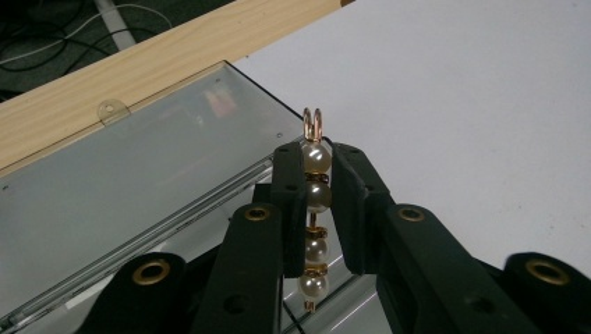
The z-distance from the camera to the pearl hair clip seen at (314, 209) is 4.2in.
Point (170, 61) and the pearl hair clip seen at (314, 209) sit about 9.2in from each other.
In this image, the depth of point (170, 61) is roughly 10.7in.
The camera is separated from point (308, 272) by 4.1in.
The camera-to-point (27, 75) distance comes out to 44.9in.
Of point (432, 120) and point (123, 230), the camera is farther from point (432, 120).
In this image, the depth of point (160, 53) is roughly 10.9in.
